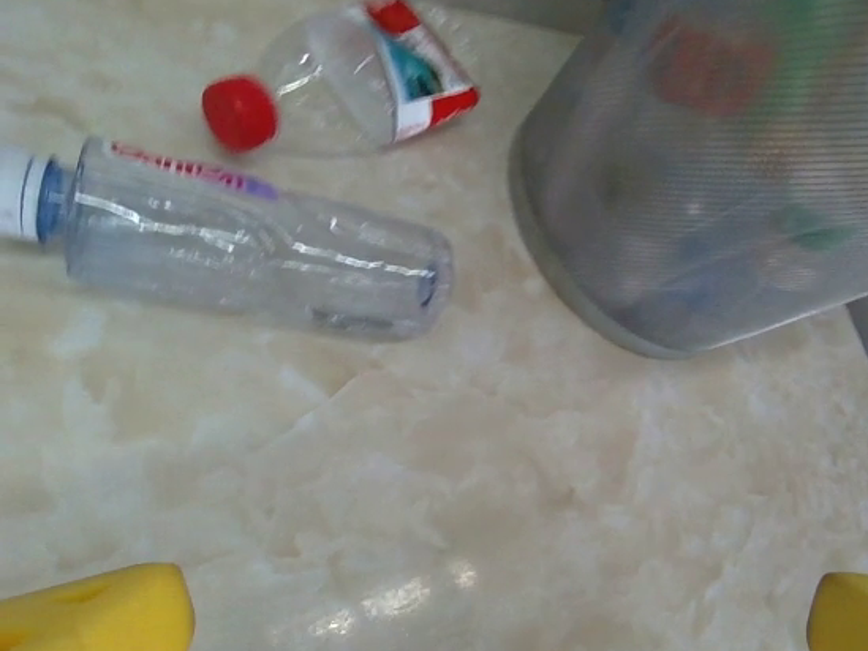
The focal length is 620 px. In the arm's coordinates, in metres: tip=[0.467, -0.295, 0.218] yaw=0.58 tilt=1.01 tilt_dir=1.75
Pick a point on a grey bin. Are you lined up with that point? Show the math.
Grey bin: pixel (696, 226)
Going straight down, the gripper lands at: (237, 634)
Gap right in the picture: about 0.162 m
Gap up in the picture: about 0.188 m
Picture right, in the arm's axes = (cos(yaw), sin(yaw)) = (cos(0.58), sin(0.58)) = (0.836, 0.548)
Picture up, in the arm's axes = (-sin(yaw), cos(yaw)) = (-0.548, 0.836)
Move = gap right * picture right + gap up * picture up = 0.162 * (0.836, 0.548) + 0.188 * (-0.548, 0.836) = (0.032, 0.246) m
Goal = tip + move = (0.467, -0.295) + (0.032, 0.246) = (0.499, -0.049) m
Length of the move = sqrt(0.032^2 + 0.246^2) = 0.248 m
Lined up (within 0.02 m)? 0.248 >= 0.02, so no
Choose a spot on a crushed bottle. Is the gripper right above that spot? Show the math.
Crushed bottle: pixel (356, 68)
Going straight down, the gripper lands at: (237, 634)
Gap right in the picture: about 0.001 m
Gap up in the picture: about 0.270 m
Picture right, in the arm's axes = (cos(yaw), sin(yaw)) = (cos(0.58), sin(0.58)) = (0.836, 0.548)
Picture up, in the arm's axes = (-sin(yaw), cos(yaw)) = (-0.548, 0.836)
Move = gap right * picture right + gap up * picture up = 0.001 * (0.836, 0.548) + 0.270 * (-0.548, 0.836) = (-0.147, 0.226) m
Goal = tip + move = (0.467, -0.295) + (-0.147, 0.226) = (0.320, -0.069) m
Length of the move = sqrt((-0.147)^2 + 0.226^2) = 0.270 m
Lined up (within 0.02 m)? 0.270 >= 0.02, so no
